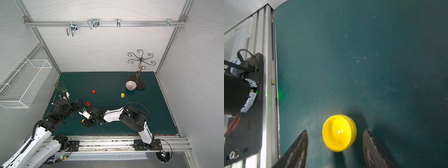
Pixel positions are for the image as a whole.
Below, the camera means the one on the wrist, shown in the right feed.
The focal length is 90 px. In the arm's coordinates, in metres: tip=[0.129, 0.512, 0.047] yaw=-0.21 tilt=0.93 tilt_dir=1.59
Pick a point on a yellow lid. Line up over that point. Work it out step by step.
Yellow lid: at (339, 134)
Where the gripper would land: (334, 135)
Error right in the image ≈ 0.005 m
Error up in the image ≈ 0.001 m
Image right, in the arm's axes = (cos(yaw), sin(yaw)) = (cos(-0.21), sin(-0.21)) = (0.978, -0.208)
Image up, in the arm's axes = (-sin(yaw), cos(yaw)) = (0.208, 0.978)
Move = error right × image right + error up × image up = 0.005 × (0.978, -0.208) + 0.001 × (0.208, 0.978) = (0.005, 0.000) m
New position = tip + move = (0.129, 0.512) + (0.005, 0.000) = (0.134, 0.512) m
Length of the move = √(0.005² + 0.000²) = 0.005 m
Lined up before the move (within 0.02 m)? 0.005 < 0.02, so yes
